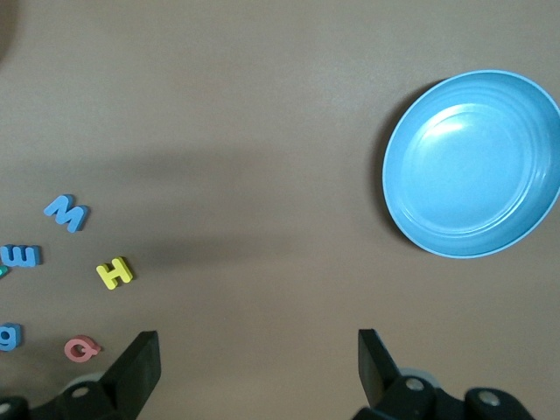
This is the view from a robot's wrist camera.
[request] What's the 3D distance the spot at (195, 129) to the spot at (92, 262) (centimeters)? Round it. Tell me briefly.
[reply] Approximately 20 cm.
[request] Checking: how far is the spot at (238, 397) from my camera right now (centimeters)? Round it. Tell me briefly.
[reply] 44 cm from the camera.
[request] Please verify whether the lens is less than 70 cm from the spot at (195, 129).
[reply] yes
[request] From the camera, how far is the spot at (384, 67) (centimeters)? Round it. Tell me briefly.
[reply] Close to 35 cm.
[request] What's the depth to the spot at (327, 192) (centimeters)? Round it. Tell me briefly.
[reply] 38 cm.
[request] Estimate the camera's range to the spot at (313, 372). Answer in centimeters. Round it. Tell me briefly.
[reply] Close to 43 cm.
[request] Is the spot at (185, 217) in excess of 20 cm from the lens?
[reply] yes
